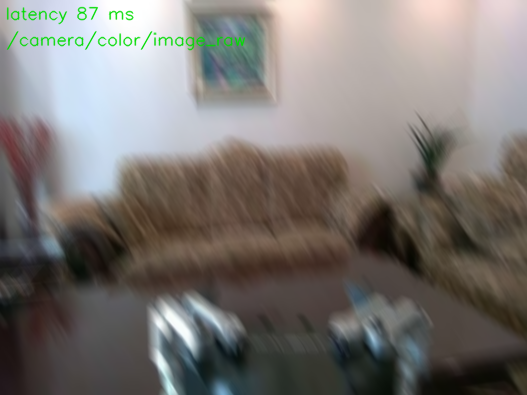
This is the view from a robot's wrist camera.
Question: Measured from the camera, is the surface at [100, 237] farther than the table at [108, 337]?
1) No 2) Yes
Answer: 2) Yes

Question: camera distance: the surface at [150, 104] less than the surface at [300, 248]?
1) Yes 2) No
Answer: 2) No

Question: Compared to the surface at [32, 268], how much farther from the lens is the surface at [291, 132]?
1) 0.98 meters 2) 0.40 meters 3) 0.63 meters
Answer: 1) 0.98 meters

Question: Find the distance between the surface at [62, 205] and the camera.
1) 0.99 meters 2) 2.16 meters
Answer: 2) 2.16 meters

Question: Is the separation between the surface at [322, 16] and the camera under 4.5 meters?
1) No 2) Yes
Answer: 2) Yes

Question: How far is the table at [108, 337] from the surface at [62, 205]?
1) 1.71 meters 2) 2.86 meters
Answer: 1) 1.71 meters

